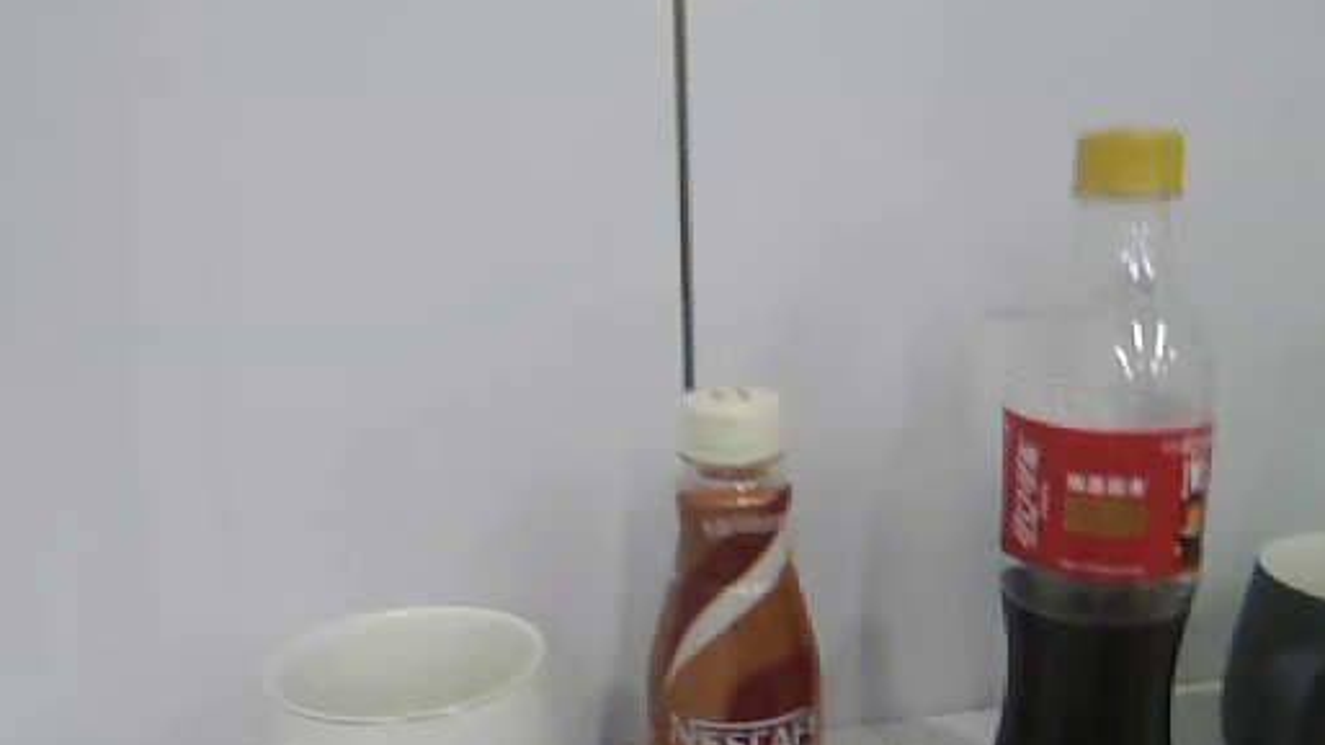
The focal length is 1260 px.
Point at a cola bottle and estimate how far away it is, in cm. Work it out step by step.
Pixel: (1107, 416)
Edge pixels: (1004, 515), (1203, 523)
Span in pixels = √((1203 - 1004)² + (523 - 515)²) = 199 px
Real span ≈ 5.6 cm
Depth = focal length · real span / span in pixels = 1260 · 5.6 / 199 = 35.5 cm
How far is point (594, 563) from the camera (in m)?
0.480
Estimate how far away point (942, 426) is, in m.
0.502
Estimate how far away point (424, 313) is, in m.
0.439
